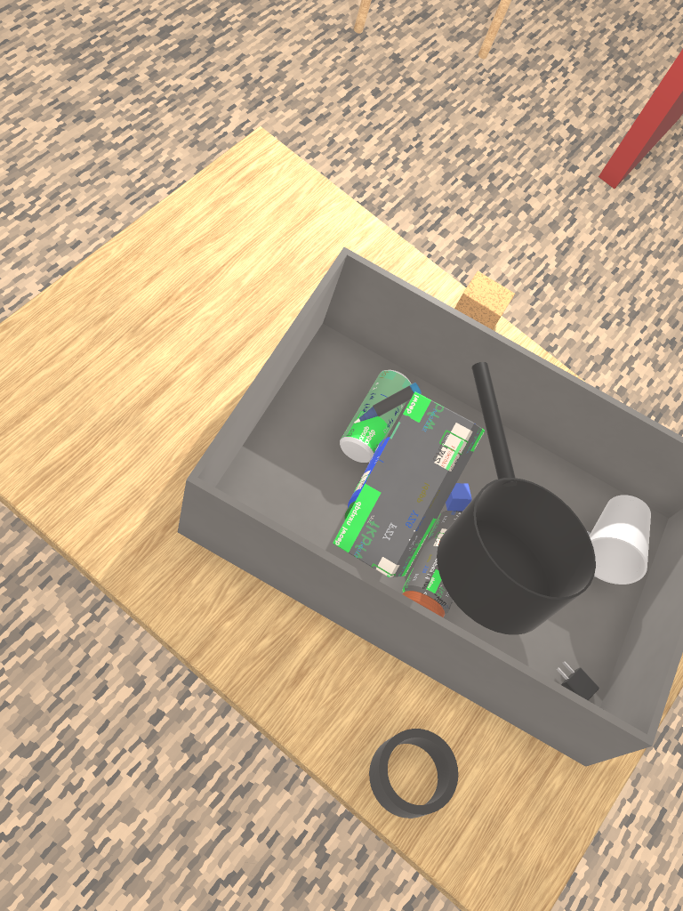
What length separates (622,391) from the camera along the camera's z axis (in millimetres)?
2432

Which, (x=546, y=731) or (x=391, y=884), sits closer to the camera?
(x=546, y=731)

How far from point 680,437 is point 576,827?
513 mm

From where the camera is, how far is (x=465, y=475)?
1.355 m

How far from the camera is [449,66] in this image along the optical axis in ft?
9.189

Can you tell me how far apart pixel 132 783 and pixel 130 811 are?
0.165 ft

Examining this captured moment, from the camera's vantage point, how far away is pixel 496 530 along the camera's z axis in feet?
4.117

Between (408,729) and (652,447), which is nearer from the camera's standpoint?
(408,729)

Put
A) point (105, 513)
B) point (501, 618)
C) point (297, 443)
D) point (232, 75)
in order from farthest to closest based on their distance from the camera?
point (232, 75) → point (297, 443) → point (105, 513) → point (501, 618)

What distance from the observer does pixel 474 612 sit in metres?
1.144

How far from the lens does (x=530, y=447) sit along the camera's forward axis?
1.398m

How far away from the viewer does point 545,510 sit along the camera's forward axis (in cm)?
122.0

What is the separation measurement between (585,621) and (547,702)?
0.222 metres

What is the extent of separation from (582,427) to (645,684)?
359 millimetres

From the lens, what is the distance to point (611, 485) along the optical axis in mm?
1398

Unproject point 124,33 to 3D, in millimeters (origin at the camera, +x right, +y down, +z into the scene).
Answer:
(-585, -1141, 2587)

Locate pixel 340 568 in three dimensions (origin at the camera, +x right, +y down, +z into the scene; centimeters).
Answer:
(-0.2, 12.7, 107.7)
